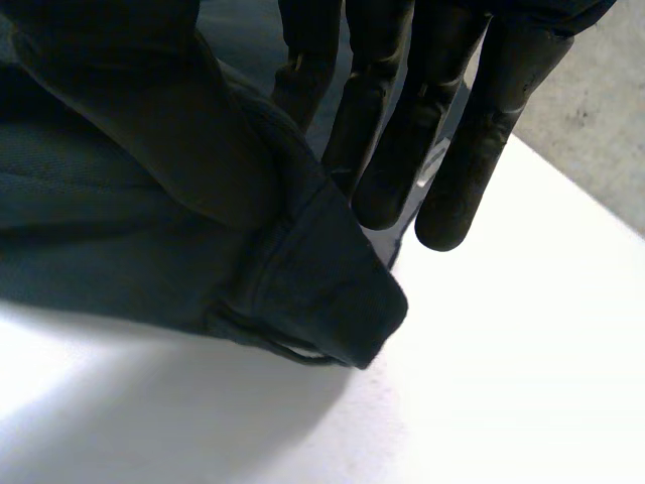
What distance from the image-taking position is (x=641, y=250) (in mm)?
517

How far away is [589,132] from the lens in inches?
22.15

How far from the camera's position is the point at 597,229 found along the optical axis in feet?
1.657

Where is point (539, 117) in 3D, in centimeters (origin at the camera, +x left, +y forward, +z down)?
(-33.3, 59.5, -18.3)

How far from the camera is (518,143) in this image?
1.947 feet

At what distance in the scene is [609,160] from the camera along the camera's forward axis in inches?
21.97

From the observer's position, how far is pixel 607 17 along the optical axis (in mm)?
516

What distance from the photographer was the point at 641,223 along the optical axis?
21.84 inches

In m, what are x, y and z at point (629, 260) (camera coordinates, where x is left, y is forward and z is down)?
(-0.385, 0.487, 0.027)

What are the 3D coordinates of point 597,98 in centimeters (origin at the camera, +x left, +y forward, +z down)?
(-38.6, 54.6, -19.5)

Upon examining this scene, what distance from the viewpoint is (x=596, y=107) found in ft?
1.803

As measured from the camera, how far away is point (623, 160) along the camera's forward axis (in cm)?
54.8

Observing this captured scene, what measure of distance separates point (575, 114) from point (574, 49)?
0.087m
